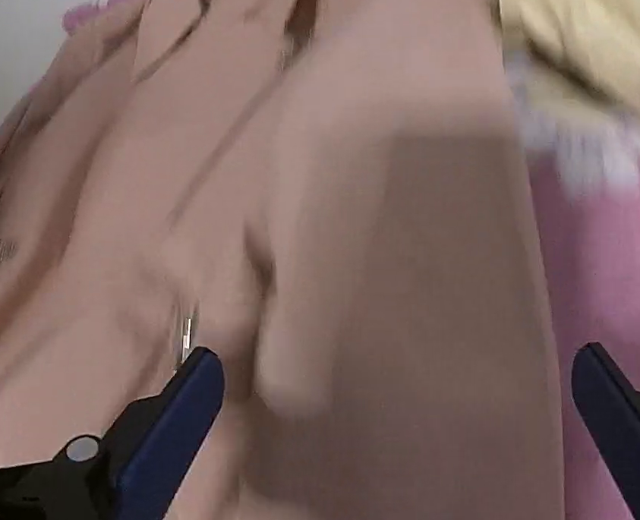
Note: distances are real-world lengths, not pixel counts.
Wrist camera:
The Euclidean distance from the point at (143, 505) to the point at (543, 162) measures 189mm.
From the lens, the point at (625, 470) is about 70mm away.
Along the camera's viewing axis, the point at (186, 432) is 93mm out.
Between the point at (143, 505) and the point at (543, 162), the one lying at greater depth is the point at (543, 162).
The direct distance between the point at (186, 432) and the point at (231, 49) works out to 266mm.
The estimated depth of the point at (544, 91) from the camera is 197mm.
